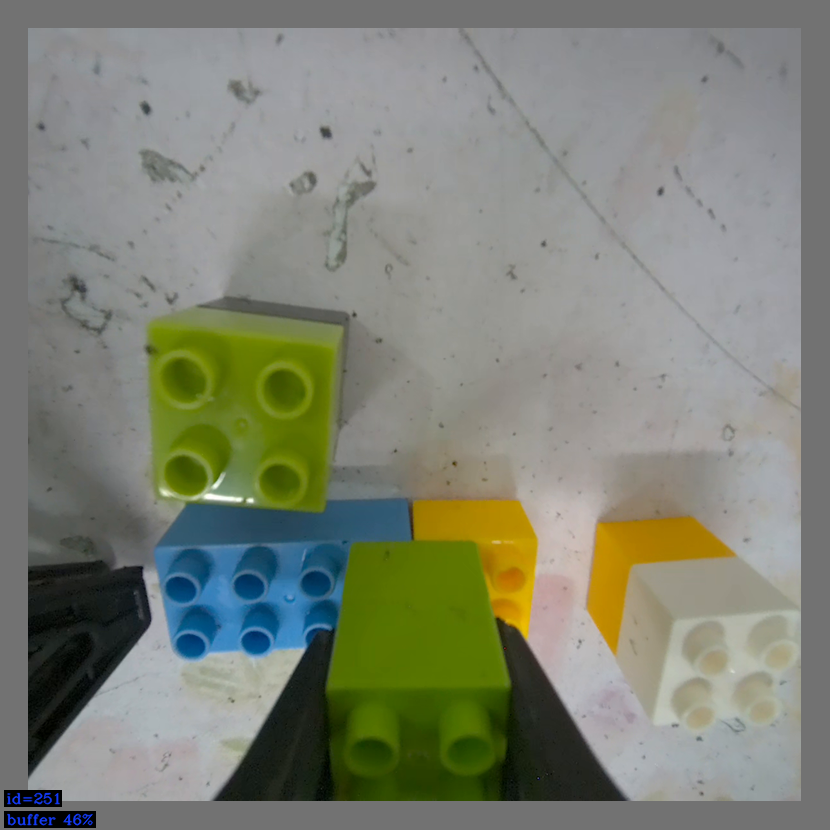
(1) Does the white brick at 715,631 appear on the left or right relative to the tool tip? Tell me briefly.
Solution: Right, judging by the image.
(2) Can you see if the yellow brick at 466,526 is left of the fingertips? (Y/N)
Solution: N
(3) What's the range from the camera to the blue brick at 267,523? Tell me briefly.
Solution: Close to 110 mm.
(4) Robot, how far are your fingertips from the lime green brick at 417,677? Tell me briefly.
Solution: Close to 14 mm.
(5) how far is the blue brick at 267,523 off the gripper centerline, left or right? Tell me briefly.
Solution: It's 37 mm left.
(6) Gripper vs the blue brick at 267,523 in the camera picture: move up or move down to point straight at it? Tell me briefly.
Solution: It has to go up to point at the blue brick at 267,523.
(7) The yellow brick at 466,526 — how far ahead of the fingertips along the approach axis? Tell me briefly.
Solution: About 31 mm, forward only.
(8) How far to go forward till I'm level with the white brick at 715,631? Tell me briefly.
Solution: 6 mm along the approach axis.
